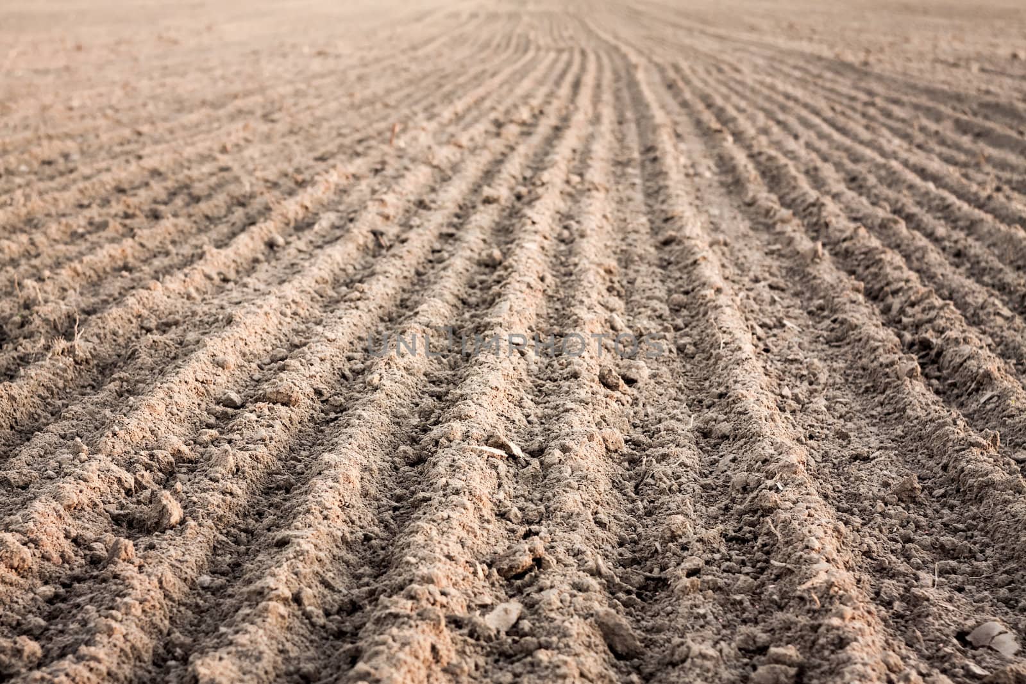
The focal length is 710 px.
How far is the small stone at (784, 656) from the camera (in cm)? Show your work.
Edge pixels: (766, 652), (803, 658)
Physical span: about 9.9 cm
Span in the image = sqrt((803 - 766)^2 + (658 - 652)^2) = 37 px
Distance = focal length * physical span / span in the image = 710 * 9.9 / 37 = 190.0 cm
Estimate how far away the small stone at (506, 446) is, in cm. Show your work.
Edge pixels: (487, 438), (526, 455)
Physical span: about 15.5 cm
Span in the image = sqrt((526 - 487)^2 + (455 - 438)^2) = 43 px
Distance = focal length * physical span / span in the image = 710 * 15.5 / 43 = 255.9 cm
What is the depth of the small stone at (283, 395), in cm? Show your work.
Edge pixels: (264, 391), (303, 397)
Physical span: about 15.5 cm
Span in the image = sqrt((303 - 264)^2 + (397 - 391)^2) = 39 px
Distance = focal length * physical span / span in the image = 710 * 15.5 / 39 = 282.2 cm
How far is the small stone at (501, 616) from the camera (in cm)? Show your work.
Edge pixels: (491, 628), (519, 602)
Physical span: about 10.6 cm
Span in the image = sqrt((519 - 491)^2 + (628 - 602)^2) = 38 px
Distance = focal length * physical span / span in the image = 710 * 10.6 / 38 = 198.1 cm
